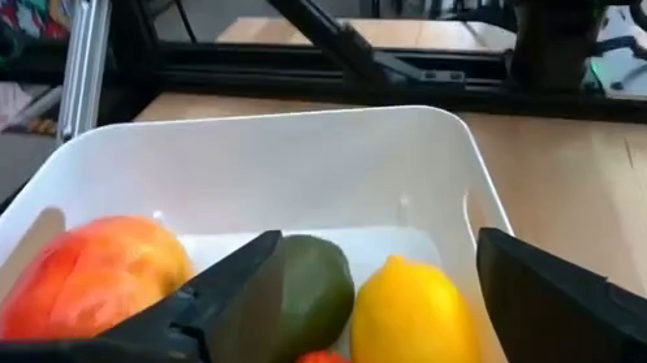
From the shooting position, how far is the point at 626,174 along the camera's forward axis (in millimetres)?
284

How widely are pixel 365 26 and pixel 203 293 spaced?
0.53 m

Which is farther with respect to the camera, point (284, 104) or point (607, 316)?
point (284, 104)

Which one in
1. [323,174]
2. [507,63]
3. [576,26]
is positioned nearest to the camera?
[323,174]

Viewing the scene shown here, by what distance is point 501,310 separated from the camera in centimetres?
9.2

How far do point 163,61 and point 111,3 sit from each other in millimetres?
71

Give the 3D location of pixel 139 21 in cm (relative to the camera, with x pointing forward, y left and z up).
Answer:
(35.1, 15.1, 13.2)

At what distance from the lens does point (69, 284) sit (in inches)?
5.23

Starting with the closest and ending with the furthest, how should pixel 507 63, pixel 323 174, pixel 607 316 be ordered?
1. pixel 607 316
2. pixel 323 174
3. pixel 507 63

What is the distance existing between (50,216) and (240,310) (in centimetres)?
17.9

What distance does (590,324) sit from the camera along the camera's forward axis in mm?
63

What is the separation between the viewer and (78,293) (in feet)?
0.43

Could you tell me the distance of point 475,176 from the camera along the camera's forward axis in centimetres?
19.2

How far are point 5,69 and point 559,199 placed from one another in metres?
0.54

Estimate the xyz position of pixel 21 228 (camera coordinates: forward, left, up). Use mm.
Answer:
(192, 134, -21)

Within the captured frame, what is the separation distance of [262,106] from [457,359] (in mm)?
290

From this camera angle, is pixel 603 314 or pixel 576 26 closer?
pixel 603 314

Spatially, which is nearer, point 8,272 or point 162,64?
point 8,272

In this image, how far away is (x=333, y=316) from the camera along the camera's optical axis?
0.17 m

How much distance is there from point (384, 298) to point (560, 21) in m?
0.26

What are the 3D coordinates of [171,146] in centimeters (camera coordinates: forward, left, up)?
(24.4, 8.6, 2.0)

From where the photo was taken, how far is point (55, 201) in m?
0.21

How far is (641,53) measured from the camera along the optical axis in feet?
1.08
